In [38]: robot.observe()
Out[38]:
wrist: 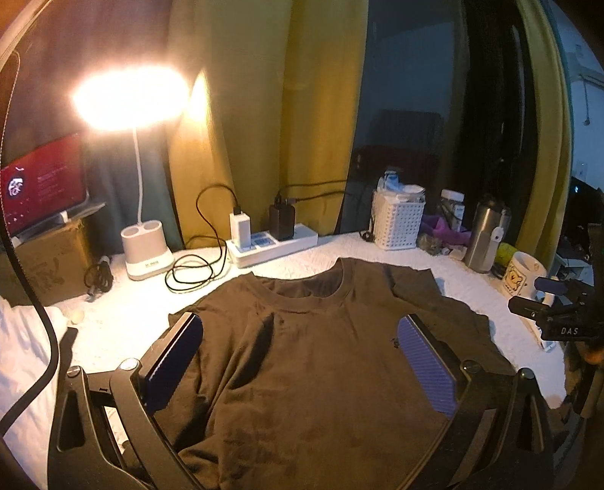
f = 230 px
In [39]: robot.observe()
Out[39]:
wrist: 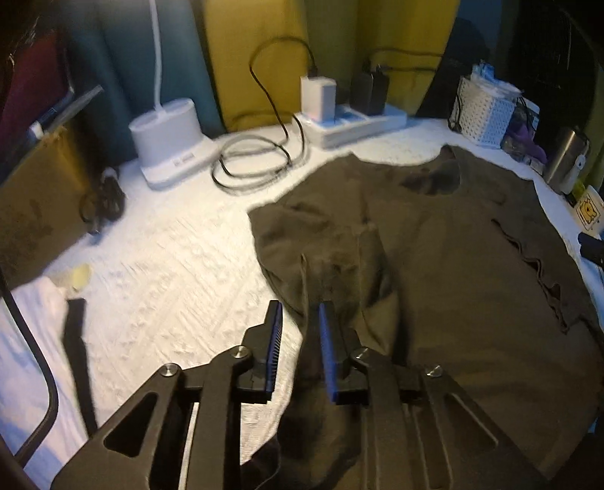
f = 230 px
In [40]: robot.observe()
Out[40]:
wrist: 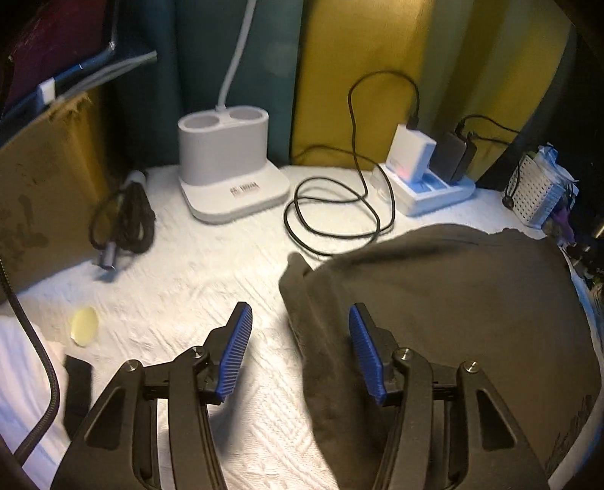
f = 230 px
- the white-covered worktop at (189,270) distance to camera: 157 mm
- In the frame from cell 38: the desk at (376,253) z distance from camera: 492 mm
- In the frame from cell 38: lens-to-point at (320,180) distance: 469 mm
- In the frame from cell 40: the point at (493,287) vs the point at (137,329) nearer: the point at (137,329)
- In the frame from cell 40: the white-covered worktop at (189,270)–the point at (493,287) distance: 273 mm
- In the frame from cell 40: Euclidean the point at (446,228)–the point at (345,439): 195 mm
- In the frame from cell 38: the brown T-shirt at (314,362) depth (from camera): 248 mm
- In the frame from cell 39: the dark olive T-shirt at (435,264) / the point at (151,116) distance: 357 mm
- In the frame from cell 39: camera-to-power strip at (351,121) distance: 281 mm
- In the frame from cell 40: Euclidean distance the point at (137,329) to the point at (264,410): 96 mm
